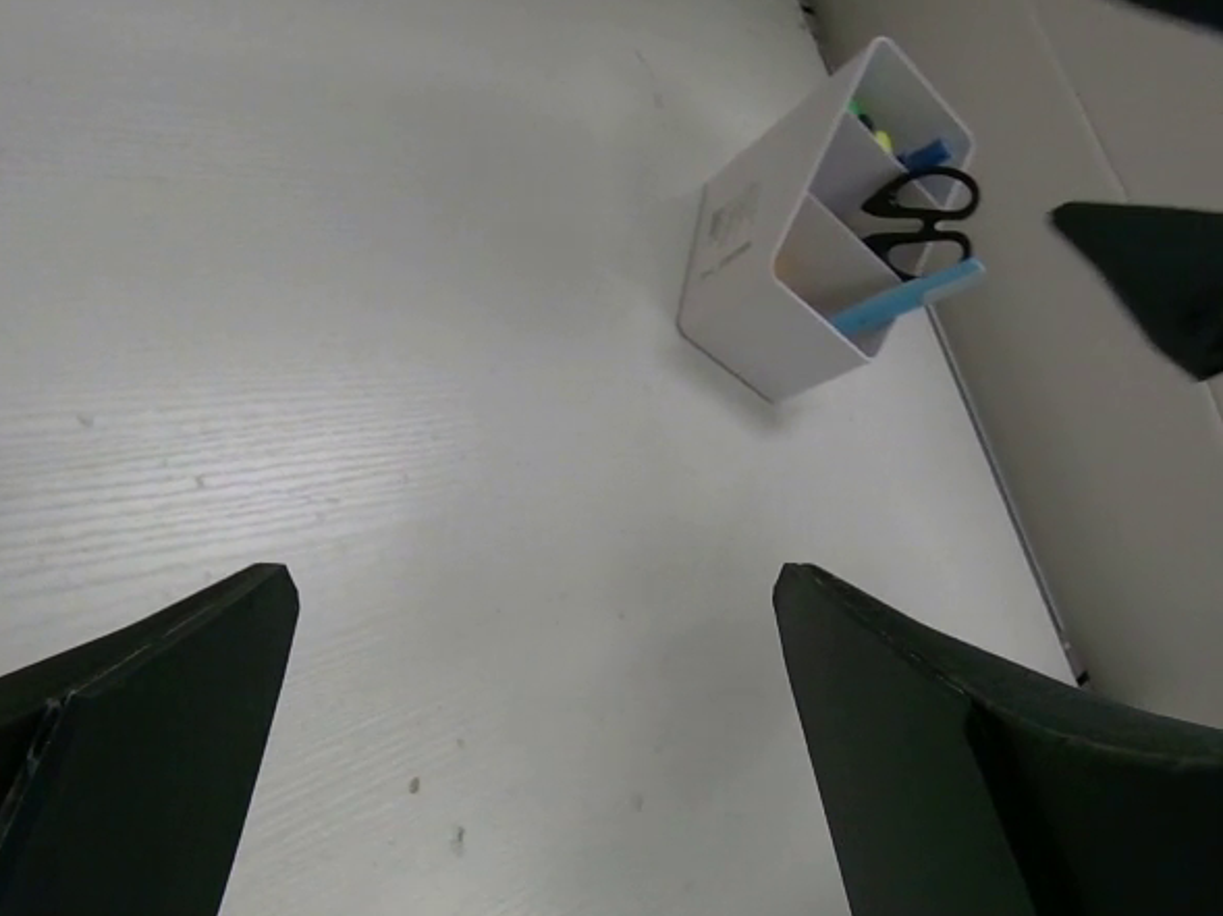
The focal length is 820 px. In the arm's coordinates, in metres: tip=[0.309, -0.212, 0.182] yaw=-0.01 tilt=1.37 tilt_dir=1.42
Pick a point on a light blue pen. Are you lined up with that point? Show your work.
Light blue pen: at (906, 300)
Going straight down, the gripper lands at: (257, 711)
Error right in the image ~ 0.283 m
Error up in the image ~ 0.232 m
Image right, in the arm's axes = (cos(yaw), sin(yaw)) = (cos(-0.01), sin(-0.01)) = (1.000, -0.010)
Image up, in the arm's axes = (-sin(yaw), cos(yaw)) = (0.010, 1.000)
Move = error right * image right + error up * image up = 0.283 * (1.000, -0.010) + 0.232 * (0.010, 1.000) = (0.285, 0.229) m
Goal = tip + move = (0.309, -0.212) + (0.285, 0.229) = (0.594, 0.017) m
Length of the move = sqrt(0.285**2 + 0.229**2) = 0.366 m
Lined up (within 0.02 m)? 0.366 >= 0.02, so no
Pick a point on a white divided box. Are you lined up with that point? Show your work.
White divided box: at (756, 252)
Going straight down, the gripper lands at: (257, 711)
Error right in the image ~ 0.204 m
Error up in the image ~ 0.250 m
Image right, in the arm's axes = (cos(yaw), sin(yaw)) = (cos(-0.01), sin(-0.01)) = (1.000, -0.010)
Image up, in the arm's axes = (-sin(yaw), cos(yaw)) = (0.010, 1.000)
Move = error right * image right + error up * image up = 0.204 * (1.000, -0.010) + 0.250 * (0.010, 1.000) = (0.206, 0.248) m
Goal = tip + move = (0.309, -0.212) + (0.206, 0.248) = (0.515, 0.036) m
Length of the move = sqrt(0.206**2 + 0.248**2) = 0.322 m
Lined up (within 0.02 m)? 0.322 >= 0.02, so no
